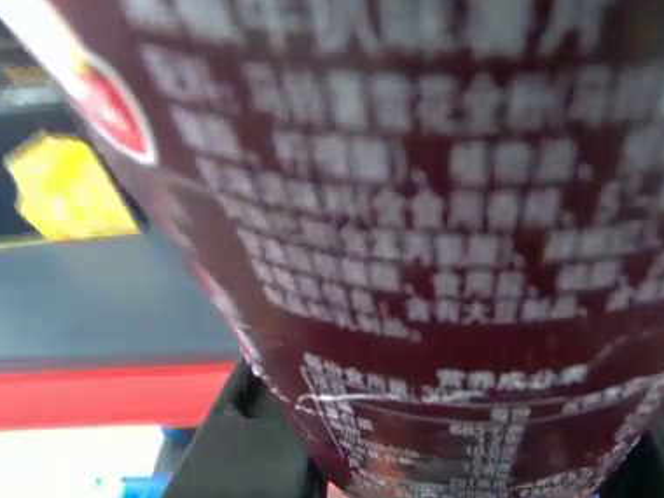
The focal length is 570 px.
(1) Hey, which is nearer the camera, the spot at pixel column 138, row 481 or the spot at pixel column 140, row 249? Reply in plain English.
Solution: Closer: the spot at pixel column 140, row 249
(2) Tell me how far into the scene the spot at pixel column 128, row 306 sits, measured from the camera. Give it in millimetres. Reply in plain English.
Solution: I'd estimate 373 mm.
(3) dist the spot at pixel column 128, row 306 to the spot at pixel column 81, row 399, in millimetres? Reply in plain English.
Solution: ~59 mm
